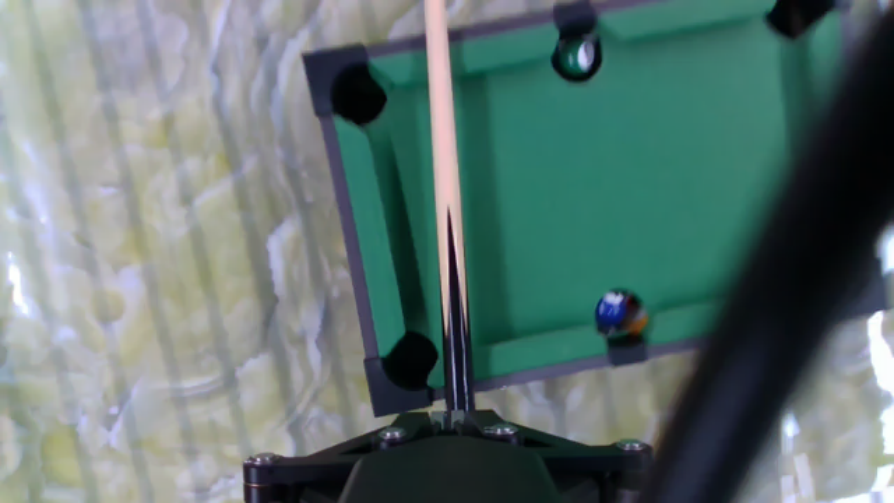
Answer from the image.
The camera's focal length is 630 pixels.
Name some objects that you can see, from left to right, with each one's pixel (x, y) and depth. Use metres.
- green billiard ball: [577, 56], 0.421 m
- blue billiard ball: [612, 309], 0.437 m
- green mini pool table: [641, 147], 0.430 m

